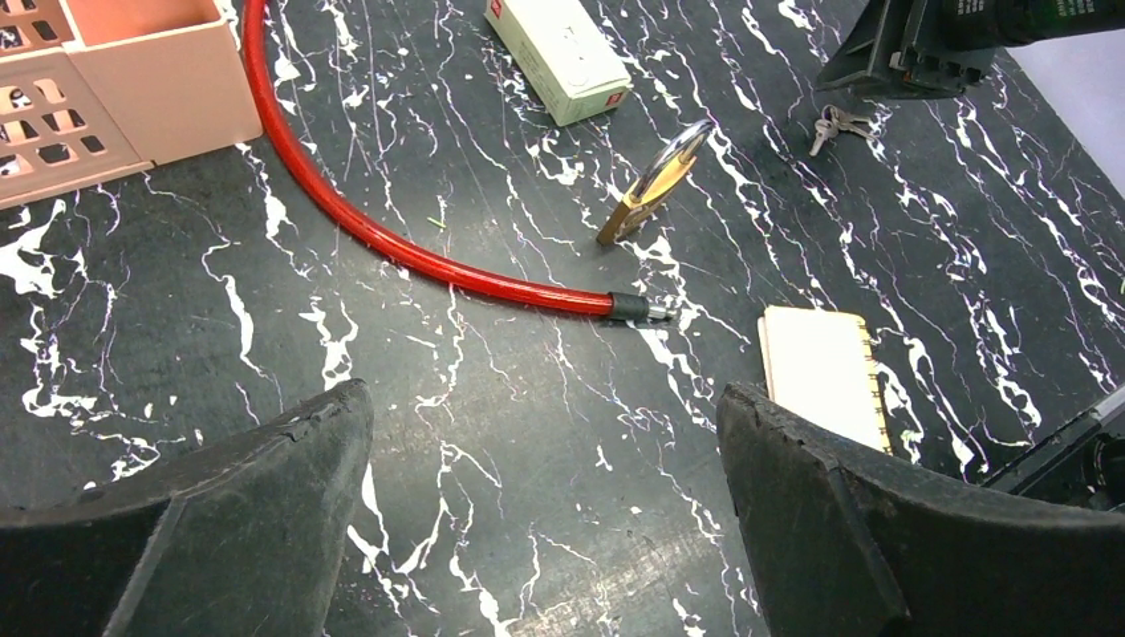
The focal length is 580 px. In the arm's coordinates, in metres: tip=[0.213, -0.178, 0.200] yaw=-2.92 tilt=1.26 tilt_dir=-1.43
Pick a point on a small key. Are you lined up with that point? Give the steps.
Small key: pixel (825, 129)
Going straight down, the gripper lands at: (463, 476)
Gap right in the image ~ 0.284 m
Gap up in the image ~ 0.291 m
Image right, in the arm's axes = (cos(yaw), sin(yaw)) = (cos(-2.92), sin(-2.92)) = (-0.976, -0.220)
Image up, in the arm's axes = (-sin(yaw), cos(yaw)) = (0.220, -0.976)
Move = gap right * image right + gap up * image up = 0.284 * (-0.976, -0.220) + 0.291 * (0.220, -0.976) = (-0.213, -0.346) m
New position = tip + move = (0.213, -0.178) + (-0.213, -0.346) = (0.000, -0.524) m
Length of the move = sqrt((-0.213)**2 + (-0.346)**2) = 0.406 m
Lined up (within 0.02 m)? 0.406 >= 0.02, so no
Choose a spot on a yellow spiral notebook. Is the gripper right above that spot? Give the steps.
Yellow spiral notebook: pixel (821, 378)
Going straight down, the gripper lands at: (463, 476)
Gap right in the image ~ 0.234 m
Gap up in the image ~ 0.069 m
Image right, in the arm's axes = (cos(yaw), sin(yaw)) = (cos(-2.92), sin(-2.92)) = (-0.976, -0.220)
Image up, in the arm's axes = (-sin(yaw), cos(yaw)) = (0.220, -0.976)
Move = gap right * image right + gap up * image up = 0.234 * (-0.976, -0.220) + 0.069 * (0.220, -0.976) = (-0.213, -0.119) m
New position = tip + move = (0.213, -0.178) + (-0.213, -0.119) = (0.000, -0.297) m
Length of the move = sqrt((-0.213)**2 + (-0.119)**2) = 0.244 m
Lined up (within 0.02 m)? 0.244 >= 0.02, so no
